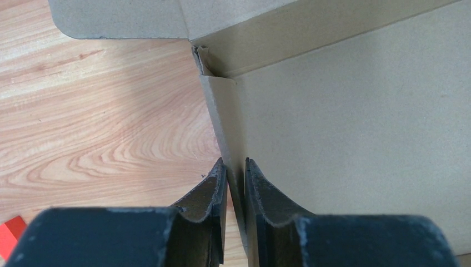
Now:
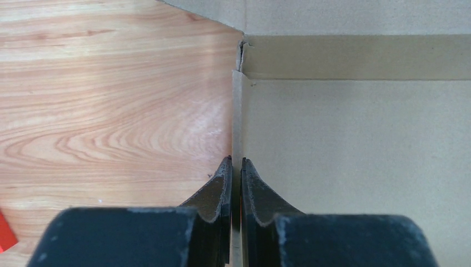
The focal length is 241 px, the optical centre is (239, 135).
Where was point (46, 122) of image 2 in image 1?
[57, 146]
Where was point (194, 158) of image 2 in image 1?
[195, 161]
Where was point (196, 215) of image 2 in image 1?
on the gripper
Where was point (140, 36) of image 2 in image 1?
[127, 52]
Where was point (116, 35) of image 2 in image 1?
[105, 55]
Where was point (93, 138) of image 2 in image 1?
[100, 155]
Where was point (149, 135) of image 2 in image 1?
[149, 145]
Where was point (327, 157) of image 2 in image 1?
[328, 142]
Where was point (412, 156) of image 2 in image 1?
[421, 128]
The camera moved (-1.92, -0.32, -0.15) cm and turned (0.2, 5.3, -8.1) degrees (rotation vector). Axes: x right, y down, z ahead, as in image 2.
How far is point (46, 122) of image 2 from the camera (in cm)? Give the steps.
Same point in image 1: (57, 146)
Lens distortion: small
Corrected for the turn = (57, 146) rotated by (-0.2, -5.3, 8.1) degrees = (20, 118)
Disparity in x = 20 - 46 = -26 px
Pixels from centre = 20 - 239 = -219 px
Depth = (focal length * move right - pixels from centre * move ahead) / disparity = (241 * (-1.92) - (-219) * (-0.15)) / (-26) = (-462.72 - 32.85) / (-26) = -495.57 / (-26) = 19.1 cm
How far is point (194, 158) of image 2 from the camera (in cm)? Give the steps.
Same point in image 1: (195, 161)
Lens distortion: small
Corrected for the turn = (195, 161) rotated by (-0.2, -5.3, 8.1) degrees = (168, 154)
Disparity in x = 168 - 194 = -26 px
Pixels from centre = 168 - 239 = -71 px
Depth = (focal length * move right - pixels from centre * move ahead) / disparity = (241 * (-1.92) - (-71) * (-0.15)) / (-26) = (-462.72 - 10.65) / (-26) = -473.37 / (-26) = 18.2 cm
